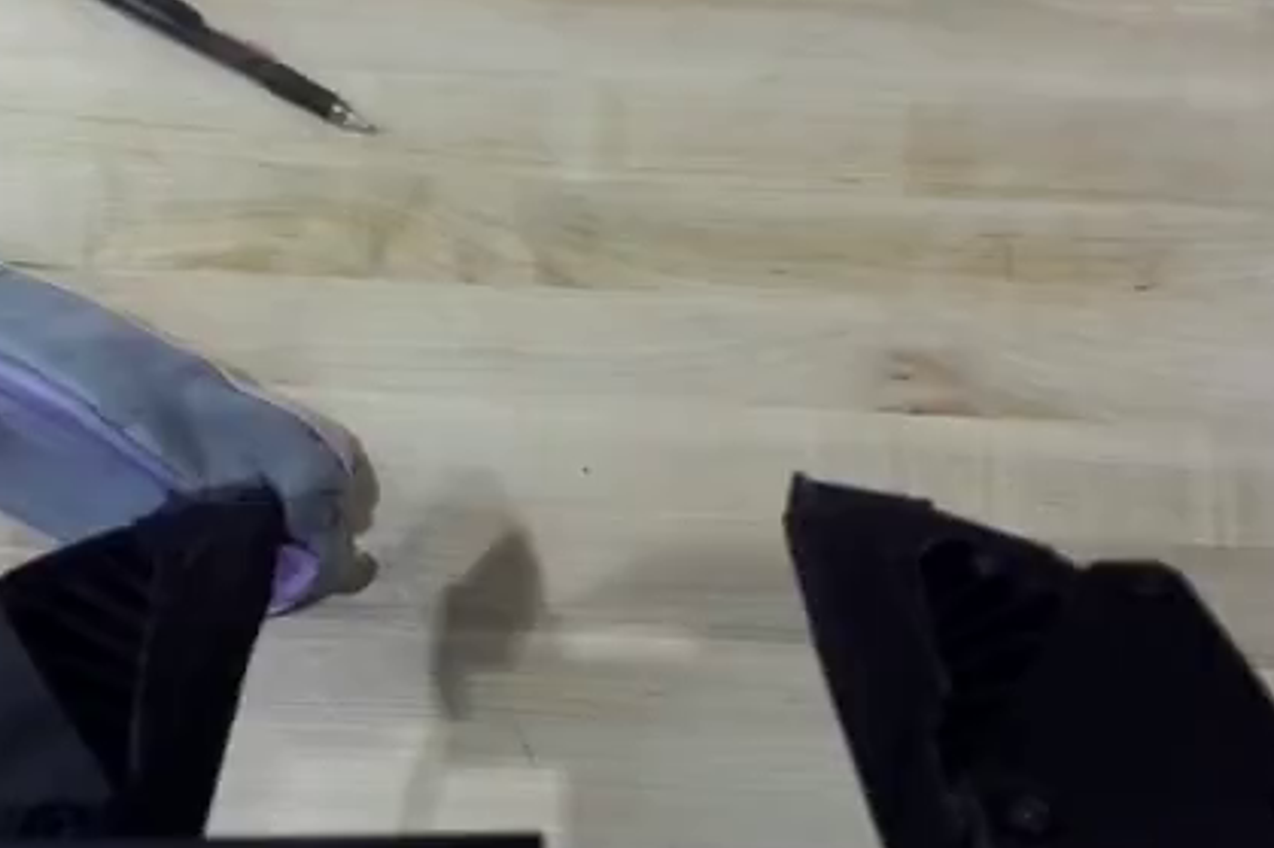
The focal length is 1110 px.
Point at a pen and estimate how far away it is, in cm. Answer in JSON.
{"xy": [159, 10], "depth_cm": 46.8}
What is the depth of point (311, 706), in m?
0.420
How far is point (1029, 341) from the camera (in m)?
0.440
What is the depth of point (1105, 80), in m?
0.460
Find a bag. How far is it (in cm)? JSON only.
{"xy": [65, 411], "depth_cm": 34.4}
